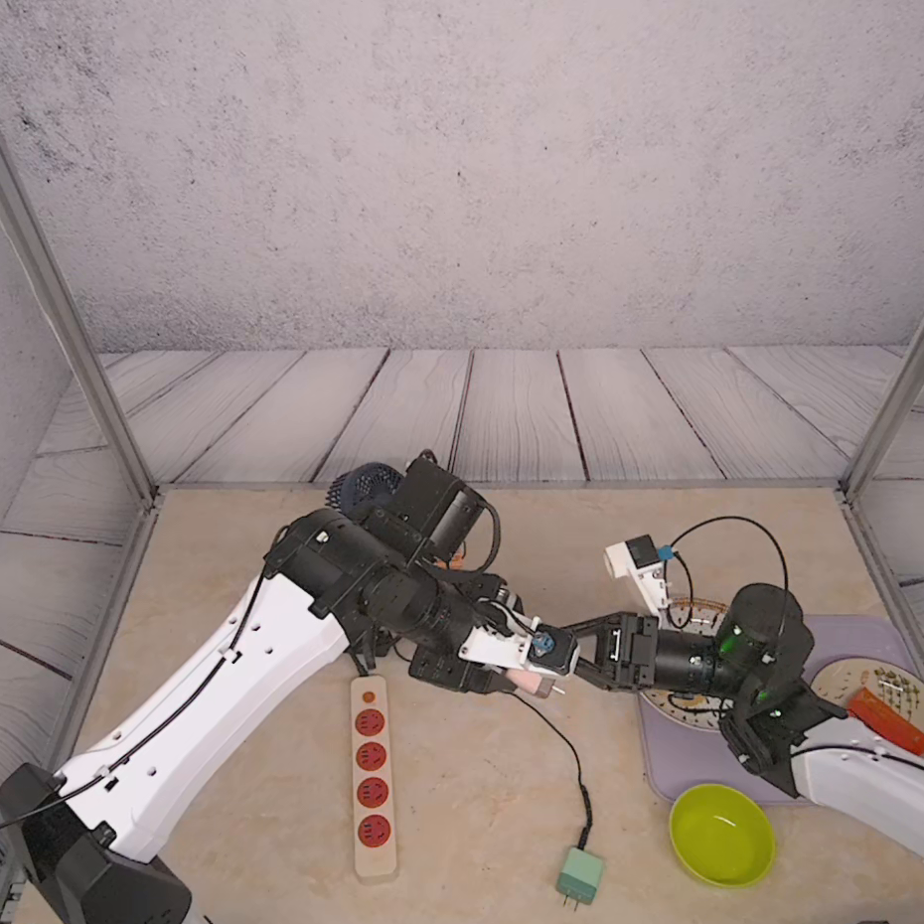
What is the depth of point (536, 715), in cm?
93.9
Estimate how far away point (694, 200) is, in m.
0.920
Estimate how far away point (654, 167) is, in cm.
88.9
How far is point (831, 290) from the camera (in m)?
1.008
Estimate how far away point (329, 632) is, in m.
0.474
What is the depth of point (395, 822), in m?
0.865
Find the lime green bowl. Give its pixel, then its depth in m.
(724, 839), 0.866 m
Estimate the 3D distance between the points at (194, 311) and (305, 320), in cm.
15.2
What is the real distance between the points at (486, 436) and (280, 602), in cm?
77.0
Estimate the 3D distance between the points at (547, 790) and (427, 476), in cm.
51.3
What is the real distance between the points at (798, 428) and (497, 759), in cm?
71.0
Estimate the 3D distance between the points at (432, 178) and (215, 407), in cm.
48.8
